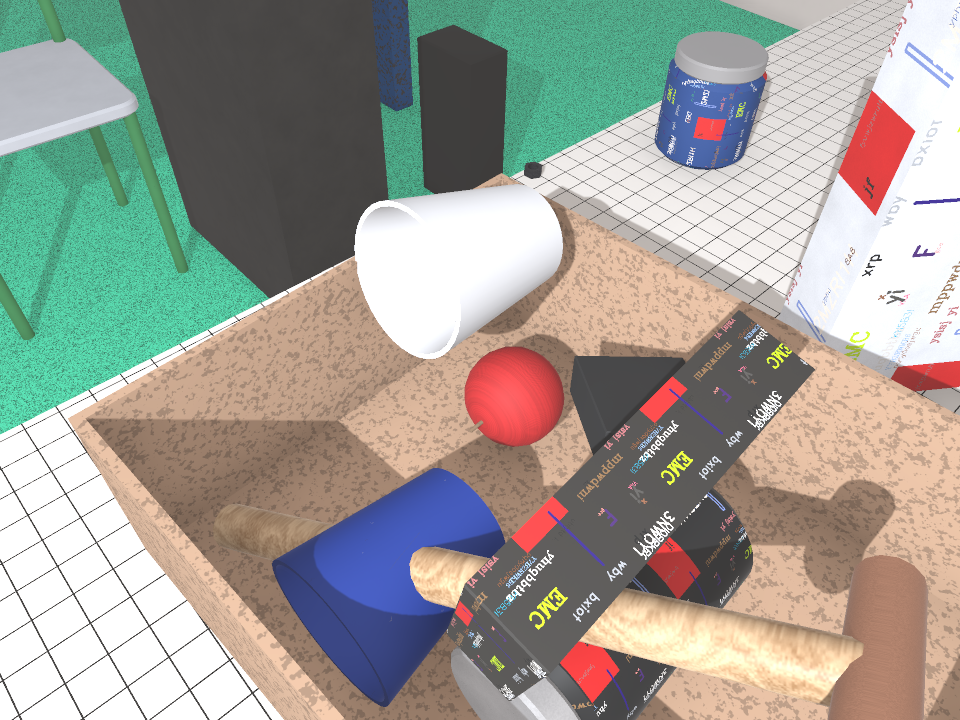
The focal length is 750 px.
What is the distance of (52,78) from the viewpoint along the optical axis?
1.644 meters

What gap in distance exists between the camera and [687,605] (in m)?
0.288

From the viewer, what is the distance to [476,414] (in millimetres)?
464

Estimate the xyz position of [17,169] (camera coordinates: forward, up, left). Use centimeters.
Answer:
(222.5, 56.6, 137.3)

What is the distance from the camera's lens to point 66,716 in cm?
37.4

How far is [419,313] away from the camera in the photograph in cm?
45.1

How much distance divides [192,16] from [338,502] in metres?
1.241

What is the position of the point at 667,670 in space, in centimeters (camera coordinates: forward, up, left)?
(33.9, -14.1, -8.5)

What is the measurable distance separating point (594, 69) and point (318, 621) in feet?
8.800

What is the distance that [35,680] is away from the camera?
386mm

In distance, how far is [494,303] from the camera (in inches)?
16.04

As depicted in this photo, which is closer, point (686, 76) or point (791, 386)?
point (791, 386)

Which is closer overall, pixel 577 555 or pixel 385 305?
pixel 577 555

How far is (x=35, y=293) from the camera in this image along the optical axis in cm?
184.2

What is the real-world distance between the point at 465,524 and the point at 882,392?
0.220m

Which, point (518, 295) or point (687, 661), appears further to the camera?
point (518, 295)

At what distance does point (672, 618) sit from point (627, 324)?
0.236 metres

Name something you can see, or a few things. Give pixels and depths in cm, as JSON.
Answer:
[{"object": "box", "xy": [621, 507], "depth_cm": 25.9}, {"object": "cup", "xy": [478, 253], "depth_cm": 38.8}]
